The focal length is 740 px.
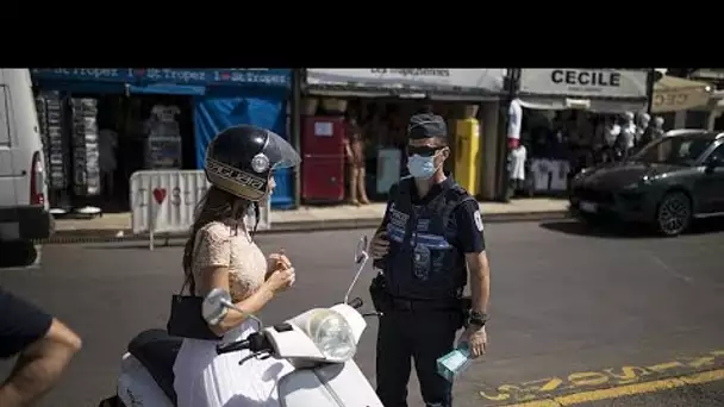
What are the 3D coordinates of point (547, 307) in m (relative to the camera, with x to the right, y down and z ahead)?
(1.78, 1.00, 7.12)

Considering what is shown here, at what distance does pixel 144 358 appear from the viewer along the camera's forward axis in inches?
122

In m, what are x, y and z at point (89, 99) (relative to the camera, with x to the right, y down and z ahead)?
(-4.36, -1.67, 11.86)

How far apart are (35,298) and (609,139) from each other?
12819 millimetres

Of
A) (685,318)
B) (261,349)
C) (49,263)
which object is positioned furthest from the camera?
(49,263)

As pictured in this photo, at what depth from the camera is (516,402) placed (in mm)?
4754

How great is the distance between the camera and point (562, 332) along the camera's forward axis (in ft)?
20.8

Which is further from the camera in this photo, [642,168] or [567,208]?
[567,208]

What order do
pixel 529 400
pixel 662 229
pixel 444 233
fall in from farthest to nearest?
pixel 662 229 > pixel 529 400 > pixel 444 233

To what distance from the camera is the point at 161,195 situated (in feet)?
31.9

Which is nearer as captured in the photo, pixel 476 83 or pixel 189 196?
pixel 189 196

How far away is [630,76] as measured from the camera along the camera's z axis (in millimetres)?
16359

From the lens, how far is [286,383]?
104 inches

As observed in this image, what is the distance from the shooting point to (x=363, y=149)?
46.6ft

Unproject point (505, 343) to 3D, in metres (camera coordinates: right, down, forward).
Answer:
(1.16, 1.13, 5.99)

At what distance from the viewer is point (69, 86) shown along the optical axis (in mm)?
11570

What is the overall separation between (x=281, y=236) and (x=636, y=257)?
502 centimetres

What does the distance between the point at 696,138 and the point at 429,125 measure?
1012cm

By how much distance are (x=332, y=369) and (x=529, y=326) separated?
4091 mm

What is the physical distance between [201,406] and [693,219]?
11.0 metres

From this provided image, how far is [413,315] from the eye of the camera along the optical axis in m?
3.56

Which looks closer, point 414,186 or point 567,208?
point 414,186

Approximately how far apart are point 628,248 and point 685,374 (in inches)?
211
